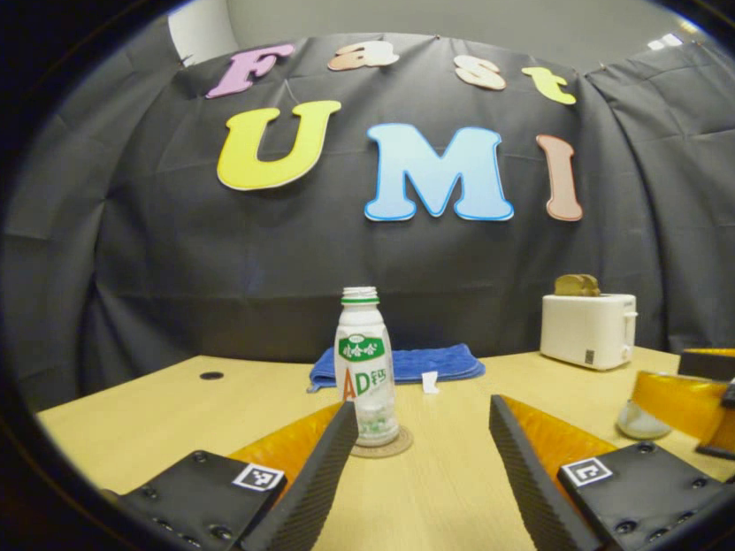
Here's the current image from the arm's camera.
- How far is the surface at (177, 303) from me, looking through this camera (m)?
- About 0.505 m.
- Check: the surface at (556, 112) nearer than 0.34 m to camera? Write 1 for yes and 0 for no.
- 0
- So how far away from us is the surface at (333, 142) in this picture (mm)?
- About 515 mm.
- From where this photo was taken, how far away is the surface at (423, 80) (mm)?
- About 522 mm.
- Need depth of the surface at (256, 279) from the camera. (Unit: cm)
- About 50.1 cm.
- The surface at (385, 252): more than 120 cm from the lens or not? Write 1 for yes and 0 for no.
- 0
